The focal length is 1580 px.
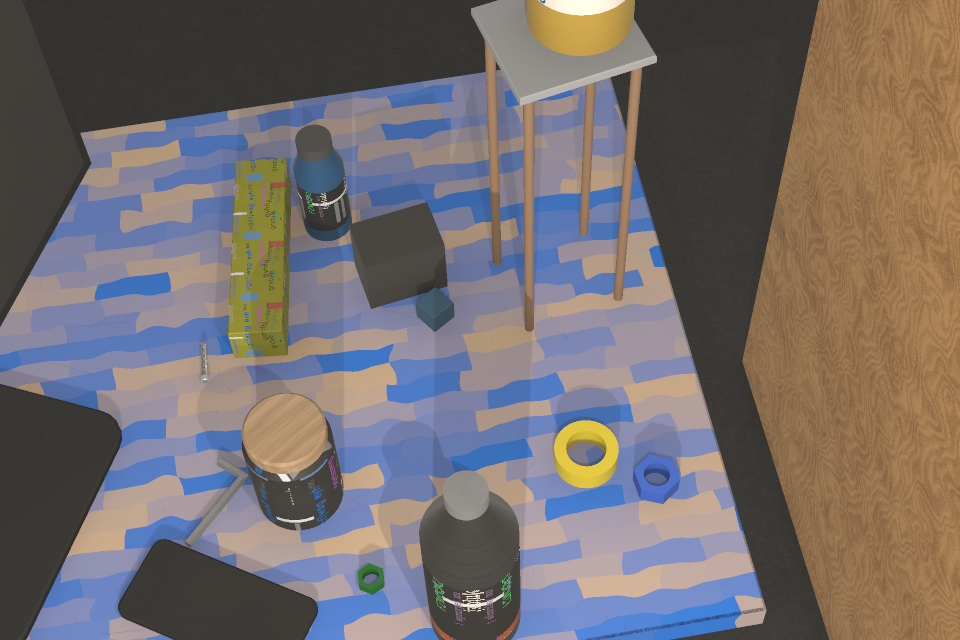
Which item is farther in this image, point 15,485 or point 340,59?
point 340,59

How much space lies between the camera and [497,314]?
1.35m

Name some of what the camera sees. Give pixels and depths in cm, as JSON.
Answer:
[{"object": "cube", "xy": [435, 309], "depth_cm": 132.5}]

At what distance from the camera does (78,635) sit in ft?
3.94

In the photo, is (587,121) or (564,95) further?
(564,95)

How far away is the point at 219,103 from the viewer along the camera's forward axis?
233.5cm

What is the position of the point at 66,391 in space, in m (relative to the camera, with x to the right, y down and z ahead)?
(-0.345, 0.060, 1.318)

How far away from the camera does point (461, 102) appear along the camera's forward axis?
1.48 metres

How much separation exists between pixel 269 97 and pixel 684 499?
1.28 m

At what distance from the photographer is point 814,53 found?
1.55 metres

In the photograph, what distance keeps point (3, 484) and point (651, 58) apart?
612mm

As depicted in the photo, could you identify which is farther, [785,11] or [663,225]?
[785,11]

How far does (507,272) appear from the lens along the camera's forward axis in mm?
1371

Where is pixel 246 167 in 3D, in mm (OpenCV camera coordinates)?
(-206, -135, 1394)

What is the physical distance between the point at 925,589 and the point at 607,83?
0.56 meters

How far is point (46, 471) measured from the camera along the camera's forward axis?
126.6 cm

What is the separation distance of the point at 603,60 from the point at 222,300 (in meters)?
0.44

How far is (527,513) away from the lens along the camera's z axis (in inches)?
49.01
